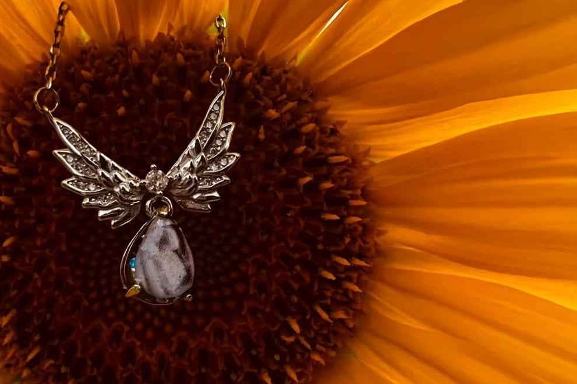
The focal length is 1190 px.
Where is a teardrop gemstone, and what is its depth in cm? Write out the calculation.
Position in the image: (159, 263)
Edge pixels: (157, 304), (160, 214)
Size in pixels = sqrt((160 - 157)^2 + (304 - 214)^2) = 90 px
Actual size: about 1.5 cm
Depth = focal length * actual size / size in pixels = 1190 * 1.5 / 90 = 19.8 cm
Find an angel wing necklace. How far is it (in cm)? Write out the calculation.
Position in the image: (149, 194)
Edge pixels: (66, 3), (177, 301)
Size in pixels = sqrt((177 - 66)^2 + (301 - 3)^2) = 318 px
Actual size: about 5.3 cm
Depth = focal length * actual size / size in pixels = 1190 * 5.3 / 318 = 19.8 cm
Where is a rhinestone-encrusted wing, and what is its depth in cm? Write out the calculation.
Position in the image: (204, 161)
Edge pixels: (186, 209), (224, 91)
Size in pixels = sqrt((224 - 186)^2 + (209 - 91)^2) = 124 px
Actual size: about 2.1 cm
Depth = focal length * actual size / size in pixels = 1190 * 2.1 / 124 = 20.2 cm
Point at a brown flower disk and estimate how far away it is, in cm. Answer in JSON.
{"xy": [234, 246], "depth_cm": 21.6}
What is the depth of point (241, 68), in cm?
21.0
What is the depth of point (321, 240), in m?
0.218
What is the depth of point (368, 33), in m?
0.202
